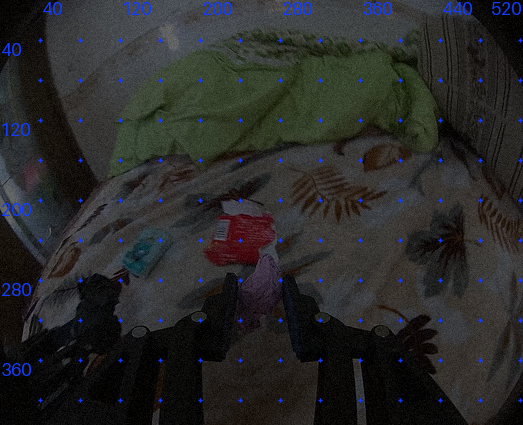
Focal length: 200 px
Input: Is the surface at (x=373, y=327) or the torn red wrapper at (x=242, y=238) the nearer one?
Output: surface at (x=373, y=327)
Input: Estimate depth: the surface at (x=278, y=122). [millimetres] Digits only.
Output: 448
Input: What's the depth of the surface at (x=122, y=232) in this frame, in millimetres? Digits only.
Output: 313
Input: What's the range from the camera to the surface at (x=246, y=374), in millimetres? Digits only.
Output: 139
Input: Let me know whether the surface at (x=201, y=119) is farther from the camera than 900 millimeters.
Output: no
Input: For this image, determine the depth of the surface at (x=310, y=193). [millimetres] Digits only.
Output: 301
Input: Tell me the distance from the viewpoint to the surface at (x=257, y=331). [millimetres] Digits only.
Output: 170
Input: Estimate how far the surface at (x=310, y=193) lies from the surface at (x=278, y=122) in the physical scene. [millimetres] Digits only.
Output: 254
